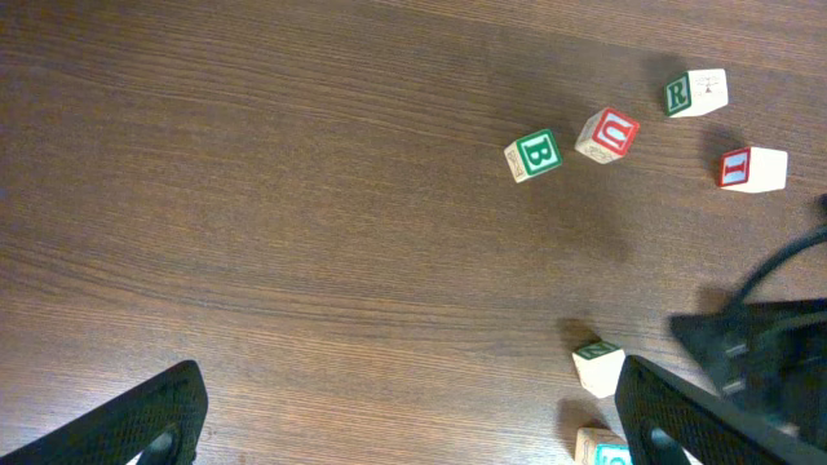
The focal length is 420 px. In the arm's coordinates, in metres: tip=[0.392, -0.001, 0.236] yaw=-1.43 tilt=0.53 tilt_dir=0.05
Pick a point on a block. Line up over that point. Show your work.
Block: at (533, 154)
Spot straight below the gripper: (396, 296)
Error right in the image ≈ 0.101 m
Error up in the image ≈ 0.110 m
Image right, in the arm's axes = (cos(yaw), sin(yaw)) = (cos(-1.43), sin(-1.43)) = (0.140, -0.990)
Image up, in the arm's axes = (-sin(yaw), cos(yaw)) = (0.990, 0.140)
Move = error right × image right + error up × image up = 0.101 × (0.140, -0.990) + 0.110 × (0.990, 0.140) = (0.123, -0.085) m
Goal = tip + move = (0.392, -0.001) + (0.123, -0.085) = (0.515, -0.086) m
Distance to move = √(0.123² + (-0.085)²) = 0.150 m
Already lined up (within 0.02 m)? 0.150 ≥ 0.02, so no
